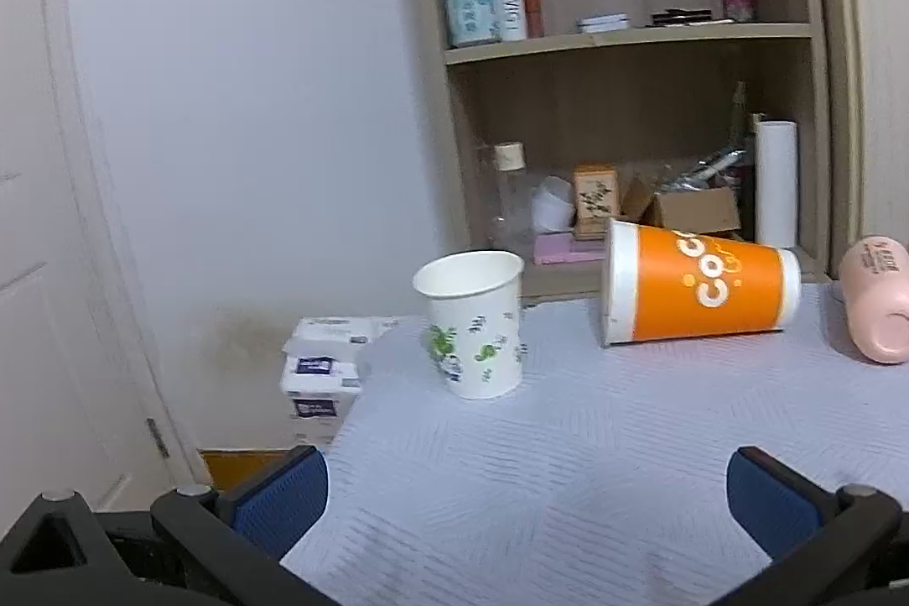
Q1. In the photo, does the orange cup located at x=663, y=282 lie right or left of the pink bottle?
A1. left

Q2. Across the image, toward the orange cup located at x=663, y=282, which way does the white paper cup located at x=491, y=346 need to go? Left or right?
A2. right

Q3. Is the orange cup located at x=663, y=282 too wide for fingers limited to a 10 cm opening? True or false?
A3. false

Q4. Is the white paper cup located at x=491, y=346 skinnier than 10 cm? True or false?
A4. true

